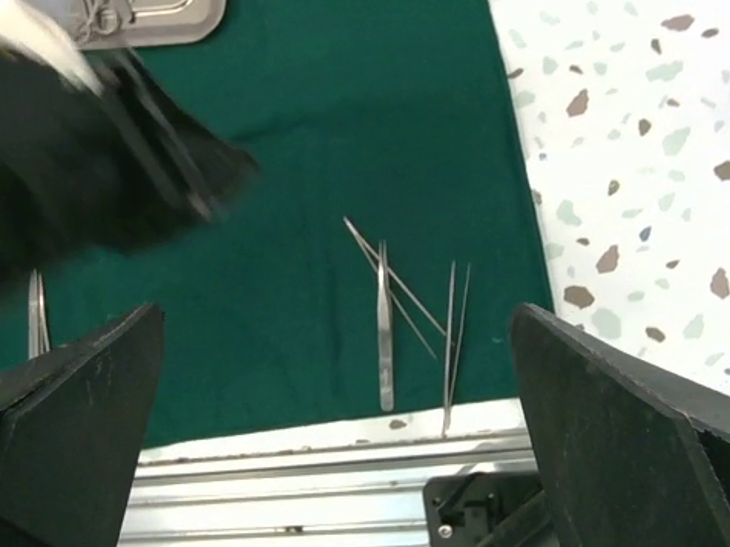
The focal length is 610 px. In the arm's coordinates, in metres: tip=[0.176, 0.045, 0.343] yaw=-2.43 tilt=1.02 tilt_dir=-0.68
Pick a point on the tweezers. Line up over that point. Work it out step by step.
Tweezers: pixel (384, 299)
Going straight down, the gripper lands at: (460, 319)
Offset right in the image ~ -0.057 m
Offset up in the image ~ 0.015 m
Image right, in the arm's axes = (cos(yaw), sin(yaw)) = (cos(-2.43), sin(-2.43)) = (-0.757, -0.653)
Image up, in the arm's axes = (-sin(yaw), cos(yaw)) = (0.653, -0.757)
Move = offset right * image right + offset up * image up = -0.057 * (-0.757, -0.653) + 0.015 * (0.653, -0.757) = (0.053, 0.026) m
Goal = tip + move = (0.176, 0.045) + (0.053, 0.026) = (0.229, 0.071) m
Length of the move = sqrt(0.053**2 + 0.026**2) = 0.059 m
Lined up already (within 0.02 m)? 0.059 >= 0.02, so no
